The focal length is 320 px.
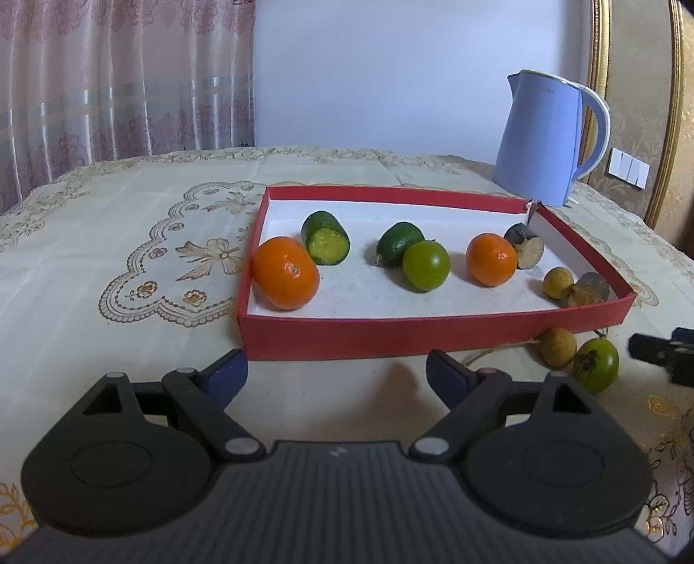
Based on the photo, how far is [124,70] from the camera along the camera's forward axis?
0.631m

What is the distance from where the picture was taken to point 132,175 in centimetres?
44.1

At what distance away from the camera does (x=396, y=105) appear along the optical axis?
1021 mm

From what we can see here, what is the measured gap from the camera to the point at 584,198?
0.560 metres

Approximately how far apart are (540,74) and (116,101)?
1039 mm

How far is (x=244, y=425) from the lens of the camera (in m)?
0.135

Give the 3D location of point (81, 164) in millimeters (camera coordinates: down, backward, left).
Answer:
(-289, -609, 672)

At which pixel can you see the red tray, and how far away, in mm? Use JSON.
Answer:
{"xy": [390, 339], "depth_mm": 165}

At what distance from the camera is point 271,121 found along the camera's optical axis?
118.9 centimetres

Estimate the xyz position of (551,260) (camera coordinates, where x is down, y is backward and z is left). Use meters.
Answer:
(-0.015, -0.289, -0.226)

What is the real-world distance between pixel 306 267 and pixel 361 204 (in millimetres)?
148

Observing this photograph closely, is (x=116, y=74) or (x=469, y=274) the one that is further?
(x=116, y=74)

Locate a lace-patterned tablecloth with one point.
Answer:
[129,226]

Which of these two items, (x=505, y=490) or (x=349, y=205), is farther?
(x=349, y=205)

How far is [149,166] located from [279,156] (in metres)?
0.238

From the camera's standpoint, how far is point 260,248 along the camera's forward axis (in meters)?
0.189

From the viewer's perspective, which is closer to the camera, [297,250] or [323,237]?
[297,250]

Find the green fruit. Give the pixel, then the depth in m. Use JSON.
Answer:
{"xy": [597, 364], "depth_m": 0.145}

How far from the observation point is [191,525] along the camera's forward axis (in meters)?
0.036

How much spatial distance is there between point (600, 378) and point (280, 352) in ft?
0.633
